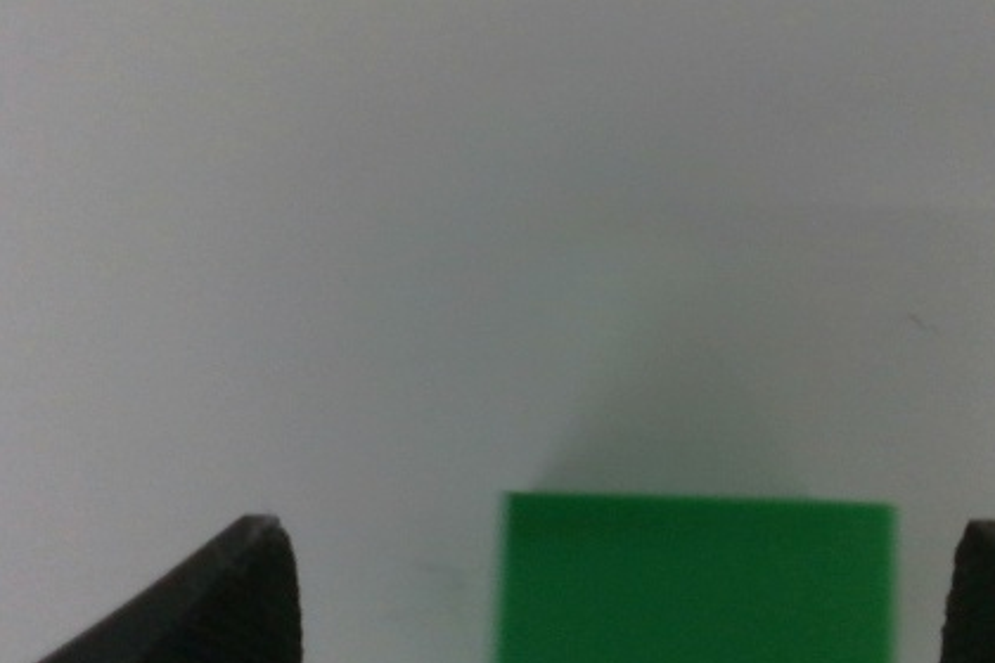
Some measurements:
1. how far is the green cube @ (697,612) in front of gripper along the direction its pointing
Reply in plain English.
Counting only the direction the gripper points, the green cube @ (697,612) is ahead of the jaw tips by 0.9 inches.
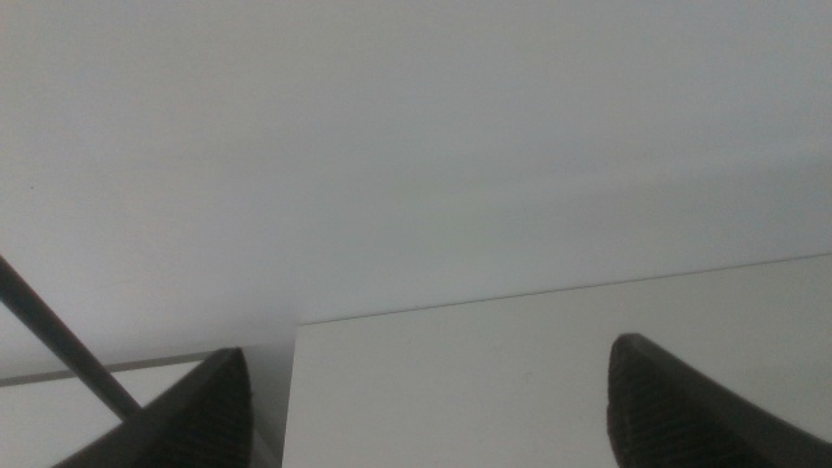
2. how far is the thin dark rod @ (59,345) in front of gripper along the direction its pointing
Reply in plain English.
Counting only the direction the gripper points, the thin dark rod @ (59,345) is ahead of the jaw tips by 11.8 inches.
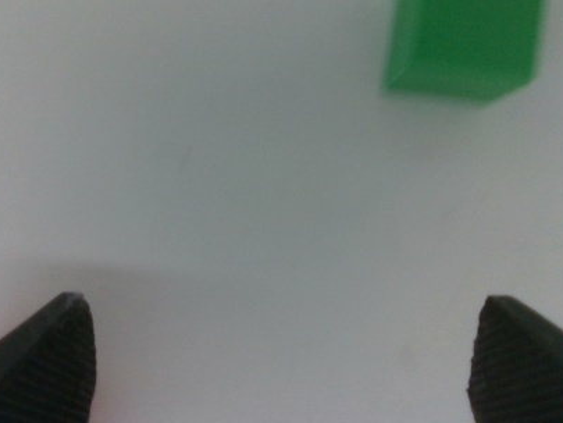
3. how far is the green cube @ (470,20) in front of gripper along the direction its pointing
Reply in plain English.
Counting only the direction the gripper points, the green cube @ (470,20) is ahead of the jaw tips by 6.0 inches.
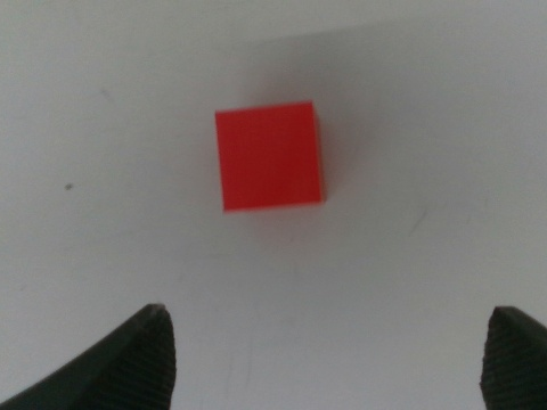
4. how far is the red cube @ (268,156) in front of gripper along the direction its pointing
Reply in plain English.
Counting only the direction the gripper points, the red cube @ (268,156) is ahead of the jaw tips by 5.1 inches.
